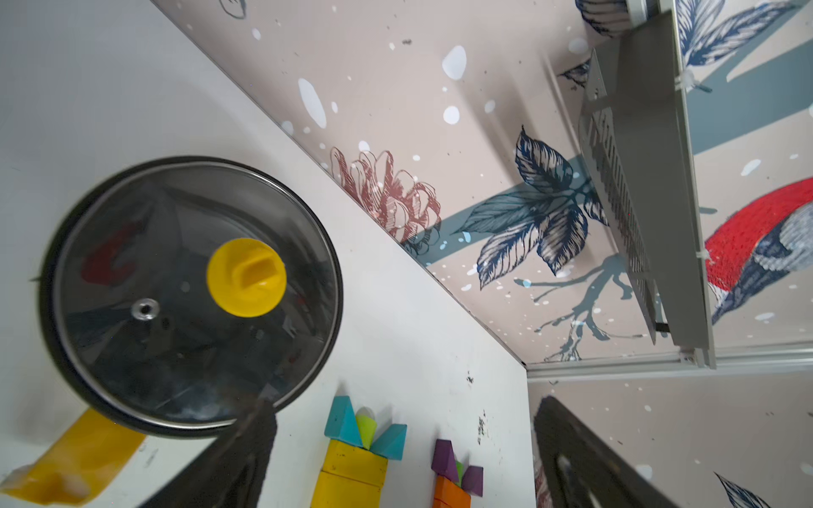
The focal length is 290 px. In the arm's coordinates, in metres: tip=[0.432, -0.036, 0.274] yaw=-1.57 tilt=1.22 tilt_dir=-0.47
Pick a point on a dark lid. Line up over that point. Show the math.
Dark lid: pixel (165, 362)
Where the gripper would land: (163, 419)
Offset right in the picture: about -0.040 m
Offset up in the picture: about 0.023 m
Picture right, in the arm's axes = (cos(yaw), sin(yaw)) = (cos(-1.57), sin(-1.57)) = (0.001, -1.000)
Picture up, in the arm's axes = (-sin(yaw), cos(yaw)) = (1.000, 0.001)
Move = offset right * picture right + offset up * picture up = -0.040 * (0.001, -1.000) + 0.023 * (1.000, 0.001) = (0.023, 0.040) m
New position = tip + move = (0.432, -0.036) + (0.023, 0.040) = (0.455, 0.004) m
Length of the move = sqrt(0.023^2 + 0.040^2) = 0.046 m
Lined up before the move (within 0.02 m)? 0.046 >= 0.02, so no
